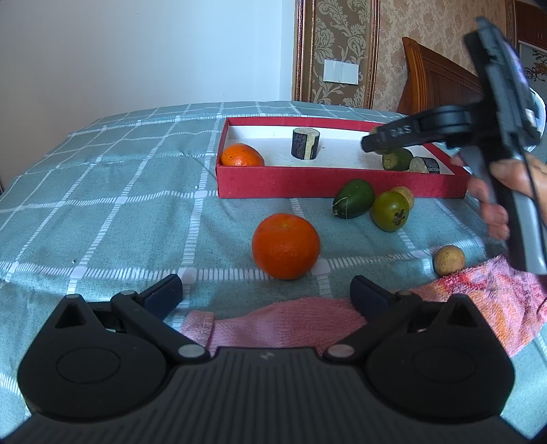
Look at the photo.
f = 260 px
Query: What's the z-distance of point [135, 45] from the camera in cm?
Result: Somewhere near 61.4 centimeters.
Query: Please determine how far apart point [283, 370] and point [67, 115] are. Answer in cm.
Result: Just about 98.7 centimeters.
Query: farther from camera: point [283, 370] or point [274, 275]?
Result: Point [274, 275], it's more distant.
Query: Range to point [309, 176] in cm?
Result: Point [309, 176] sits about 22.5 centimeters away.
Query: Based on this photo, what's the distance between point [274, 275] and point [309, 176] in cm?
Result: I get 10.7 centimeters.
Query: Could you check which is nearer to the camera, point [271, 342] or point [67, 115]?
Result: It looks like point [271, 342] is nearer.
Query: Checking: how far is point [108, 289] from my camera right now in cm?
Result: I'd say 14.2 centimeters.
